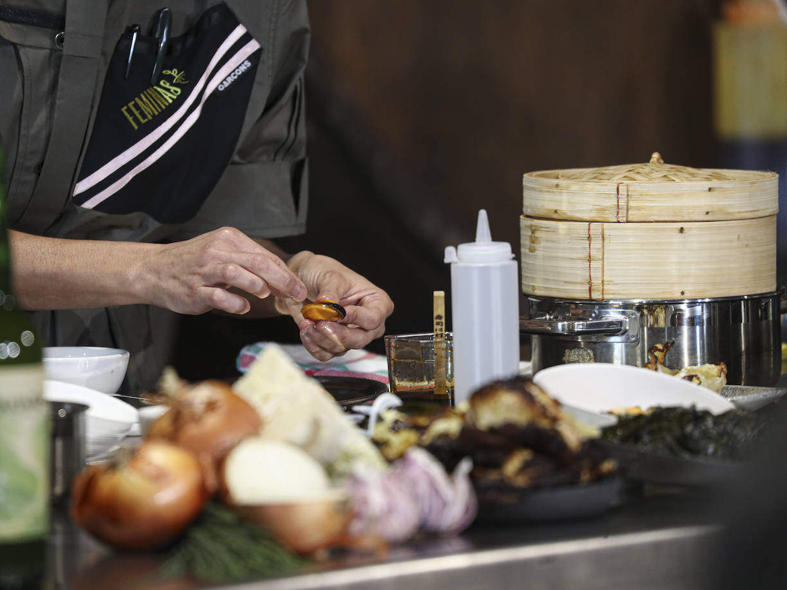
What gripper opening do I need for the white squeeze bottle @ <483, 312> (metres)? Answer: 0.06
What is the maximum extent of the white squeeze bottle @ <483, 312> (metres)? Answer: 0.16
Depth of the white squeeze bottle @ <483, 312> from the viewer (metres)? Answer: 1.36
What is the distance between the white squeeze bottle @ <483, 312> and the white ceramic bowl @ <624, 388>, measured point to point (metres)? Answer: 0.19
